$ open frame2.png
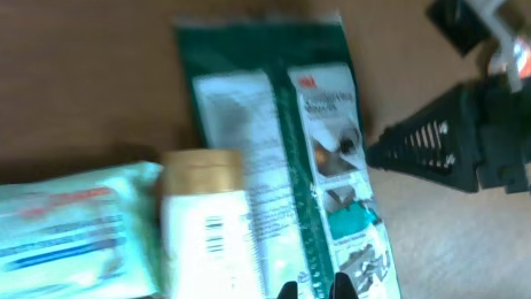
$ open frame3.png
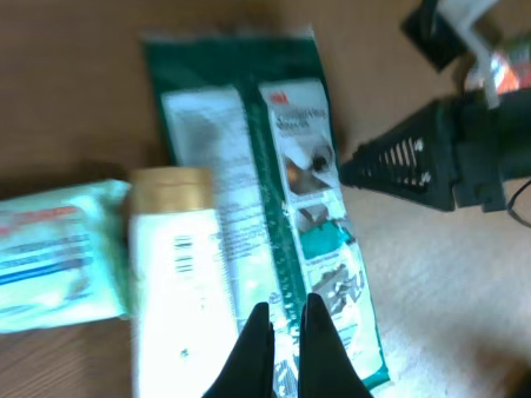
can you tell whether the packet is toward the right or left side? Left
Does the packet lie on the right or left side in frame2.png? Left
